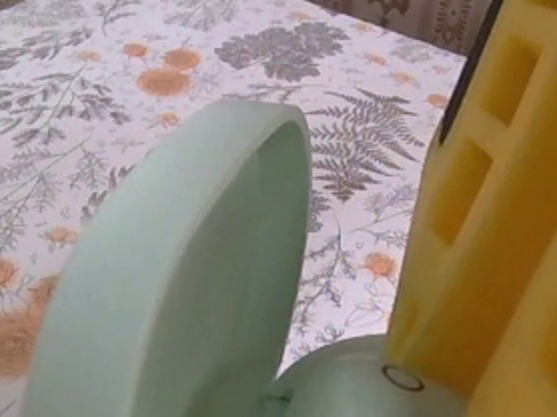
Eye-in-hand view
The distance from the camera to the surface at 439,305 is 7.2 centimeters.
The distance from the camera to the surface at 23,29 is 68.8 centimeters.
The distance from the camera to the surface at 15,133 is 56.8 centimeters.
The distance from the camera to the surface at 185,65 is 66.4 centimeters.
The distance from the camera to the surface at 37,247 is 47.6 centimeters.
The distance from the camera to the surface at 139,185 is 6.3 centimeters.
